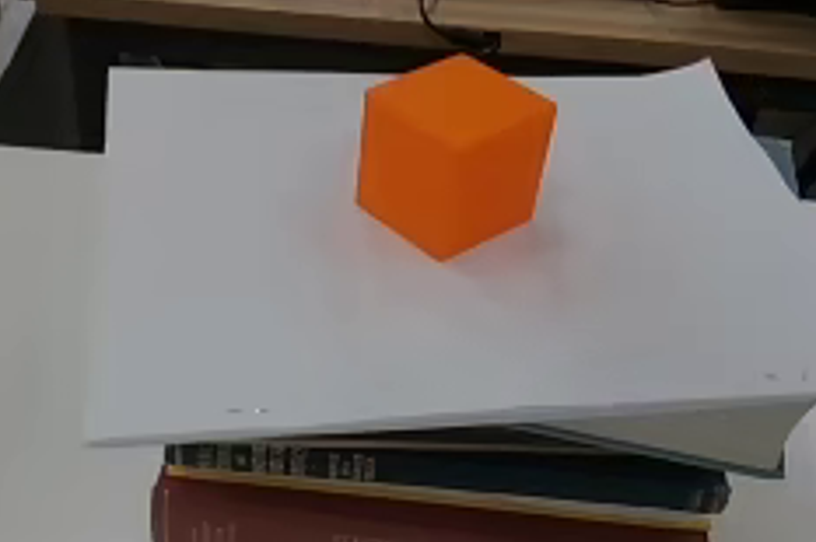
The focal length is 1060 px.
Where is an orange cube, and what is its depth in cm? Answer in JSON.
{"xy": [453, 155], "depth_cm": 36.8}
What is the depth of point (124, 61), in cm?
127.0
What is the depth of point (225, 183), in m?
0.427
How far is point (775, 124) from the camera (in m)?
1.204
